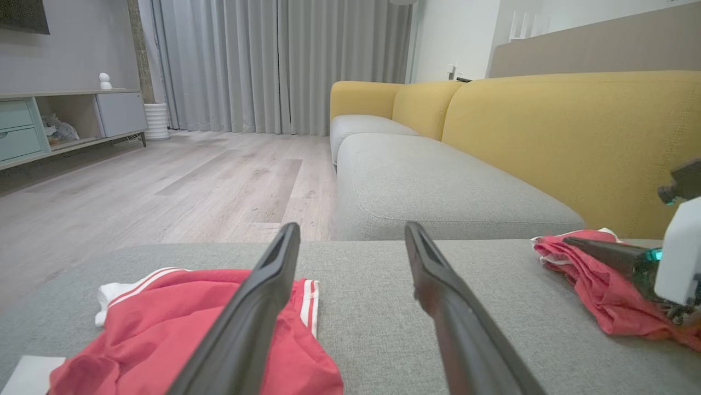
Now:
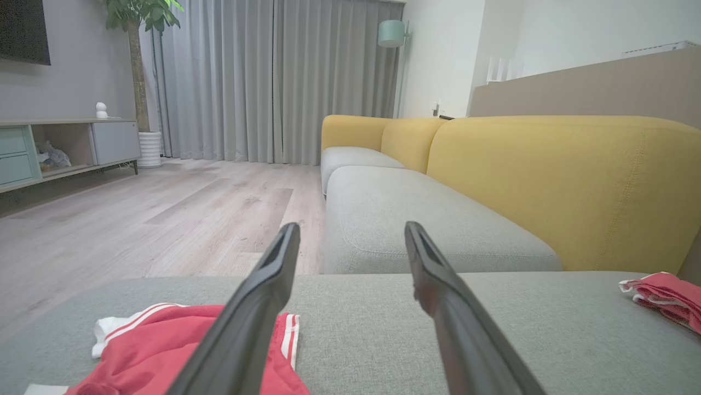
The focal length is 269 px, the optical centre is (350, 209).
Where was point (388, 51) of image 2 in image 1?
[400, 9]
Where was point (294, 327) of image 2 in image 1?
[314, 293]
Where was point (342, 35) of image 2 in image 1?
out of view
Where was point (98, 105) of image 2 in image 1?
[102, 76]
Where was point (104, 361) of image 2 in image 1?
[105, 330]
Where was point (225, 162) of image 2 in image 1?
[233, 134]
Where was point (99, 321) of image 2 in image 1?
[102, 287]
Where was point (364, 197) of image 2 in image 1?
[378, 164]
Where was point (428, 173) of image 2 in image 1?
[443, 140]
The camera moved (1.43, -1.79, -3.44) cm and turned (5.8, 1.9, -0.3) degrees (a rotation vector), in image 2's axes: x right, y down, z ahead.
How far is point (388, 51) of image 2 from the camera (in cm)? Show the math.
Match in image 1: (400, 9)
Lens distortion: small
Without the rotation = (400, 9) rotated by (-5.8, -1.9, 0.3) degrees = (389, 50)
Shift in x = 389 - 388 = 1 px, too small to triangulate
Estimated depth ≈ 331.4 cm
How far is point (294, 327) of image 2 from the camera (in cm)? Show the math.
Match in image 1: (314, 293)
Lens distortion: small
Without the rotation = (314, 293) rotated by (-5.8, -1.9, 0.3) degrees = (303, 324)
Shift in x = 303 - 294 = 9 px, too small to triangulate
Estimated depth ≈ 27.1 cm
